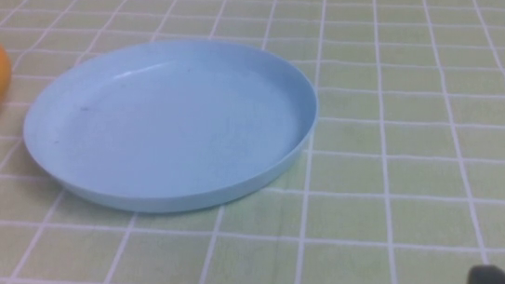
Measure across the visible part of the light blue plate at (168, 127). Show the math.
True size ≈ 17.9 cm
Edge pixels: (24, 126), (313, 126)
Apparent size = 313 - 24 = 289 px
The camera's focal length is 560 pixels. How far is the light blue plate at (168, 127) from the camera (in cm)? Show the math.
Distance = focal length × true size / apparent size = 560 × 17.9 / 289 = 34.7 cm
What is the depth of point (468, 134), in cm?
37.9
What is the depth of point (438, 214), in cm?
32.2
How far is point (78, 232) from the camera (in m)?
0.307
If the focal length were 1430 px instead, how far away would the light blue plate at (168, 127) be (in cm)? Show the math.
Distance = focal length × true size / apparent size = 1430 × 17.9 / 289 = 88.6 cm
